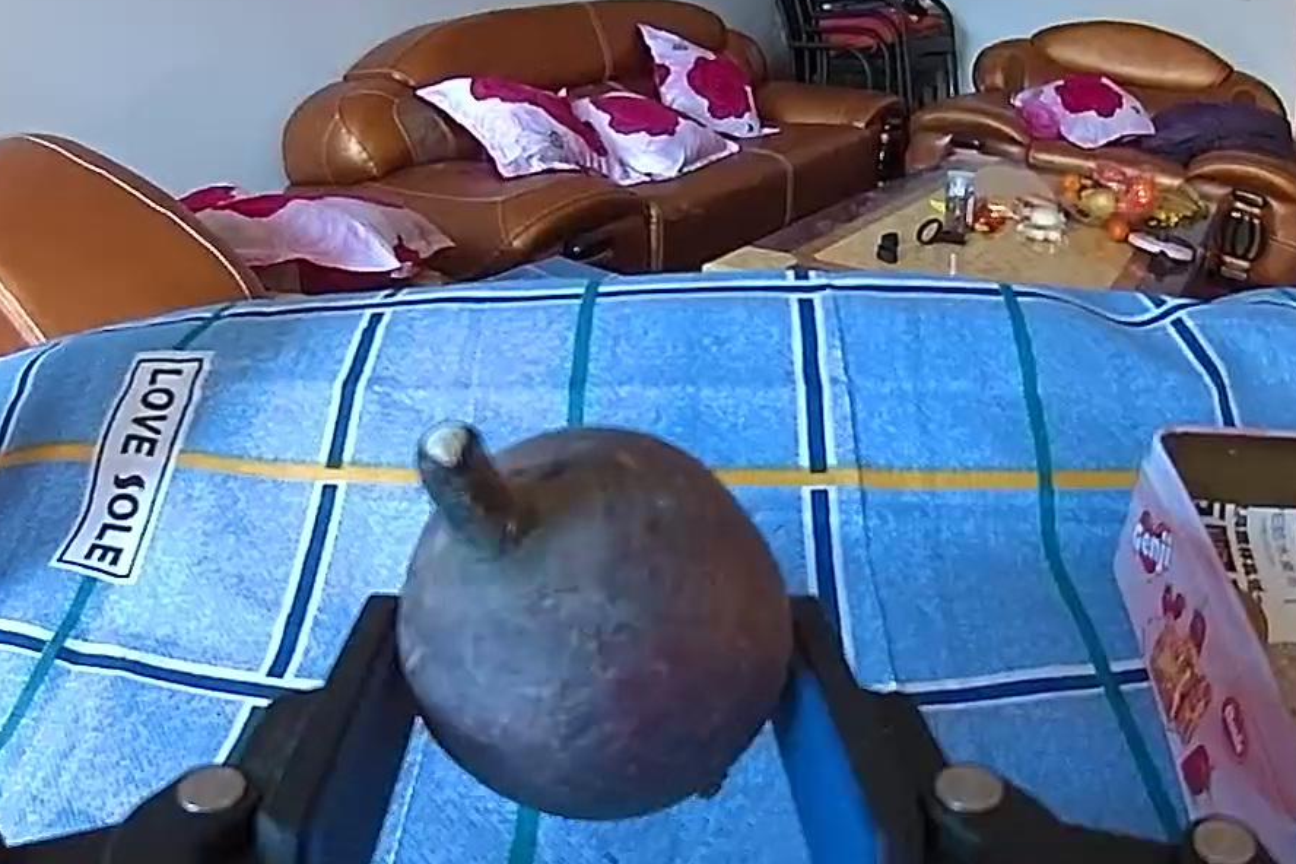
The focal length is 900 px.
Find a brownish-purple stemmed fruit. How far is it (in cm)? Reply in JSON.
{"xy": [596, 635], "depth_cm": 8.8}
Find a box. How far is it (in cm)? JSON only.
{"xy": [1236, 761], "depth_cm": 14.4}
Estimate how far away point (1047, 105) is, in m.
2.836
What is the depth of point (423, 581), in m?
0.097
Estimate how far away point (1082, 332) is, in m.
0.285
